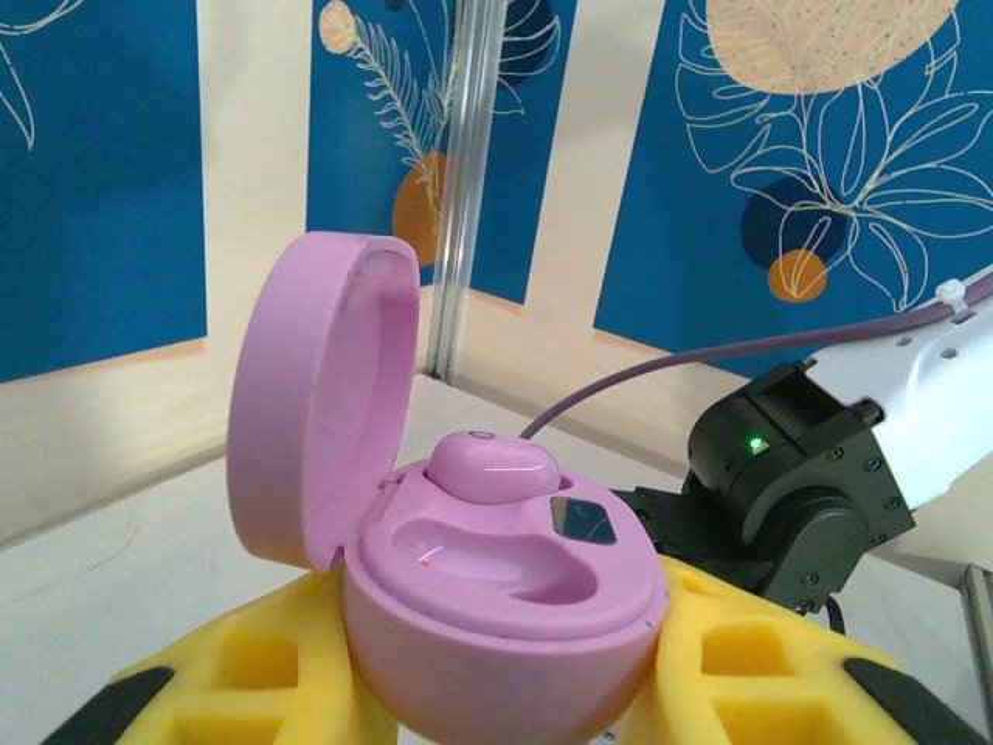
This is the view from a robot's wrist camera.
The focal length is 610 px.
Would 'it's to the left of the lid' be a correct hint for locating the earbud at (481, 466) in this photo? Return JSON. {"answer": "no"}
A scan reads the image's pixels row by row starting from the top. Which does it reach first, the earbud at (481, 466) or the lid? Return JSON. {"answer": "the lid"}
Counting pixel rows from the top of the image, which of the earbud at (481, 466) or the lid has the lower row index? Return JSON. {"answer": "the lid"}
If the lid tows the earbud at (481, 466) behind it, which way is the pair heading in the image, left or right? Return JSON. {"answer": "left"}
